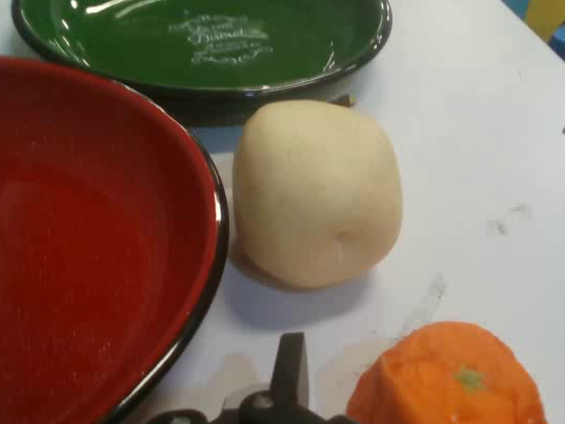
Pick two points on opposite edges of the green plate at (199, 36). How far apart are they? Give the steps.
True size ≈ 19.1 cm
Edges: (29, 45), (383, 45)
Size in the image = 383 - 29 = 354 px
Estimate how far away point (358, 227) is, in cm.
24.1
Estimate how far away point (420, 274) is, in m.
0.285
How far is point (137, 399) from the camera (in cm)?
18.8
